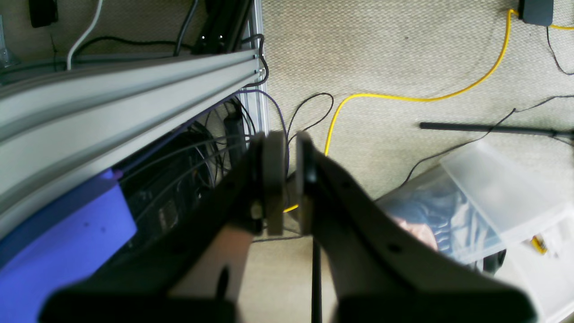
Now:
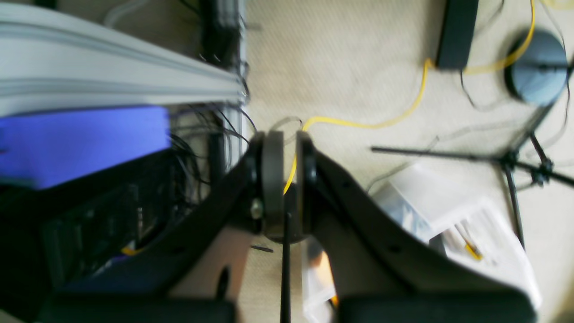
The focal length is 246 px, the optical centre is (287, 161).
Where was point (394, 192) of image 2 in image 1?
[444, 174]
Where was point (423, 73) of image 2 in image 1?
[506, 23]
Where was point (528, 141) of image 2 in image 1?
out of view
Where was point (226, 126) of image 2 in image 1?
[243, 111]
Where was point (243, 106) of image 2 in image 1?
[262, 85]
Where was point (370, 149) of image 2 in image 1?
[418, 125]
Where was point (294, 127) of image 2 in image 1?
[324, 104]
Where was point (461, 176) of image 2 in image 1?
[536, 154]
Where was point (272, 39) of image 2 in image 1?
out of view
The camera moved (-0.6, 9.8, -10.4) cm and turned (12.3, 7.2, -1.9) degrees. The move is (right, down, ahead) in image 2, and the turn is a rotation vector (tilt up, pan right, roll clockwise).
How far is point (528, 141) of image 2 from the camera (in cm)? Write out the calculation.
In image 1: out of view, so can't triangulate
Estimated depth ≈ 74.9 cm
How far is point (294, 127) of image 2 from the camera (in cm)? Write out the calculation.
In image 1: (324, 104)
Lens distortion: small
Without the rotation = (324, 104) rotated by (-12.3, -7.2, 1.9) degrees = (293, 159)
Parallax in y = 159 - 127 = 32 px
Pixels from centre = 159 - 161 = -2 px
Depth = (focal length × move down - pixels from centre × move ahead) / parallax = (246 × 9.8 - (-2) × (-10.4)) / 32 = (2410.8 - 20.8) / 32 = 2390 / 32 = 74.7 cm
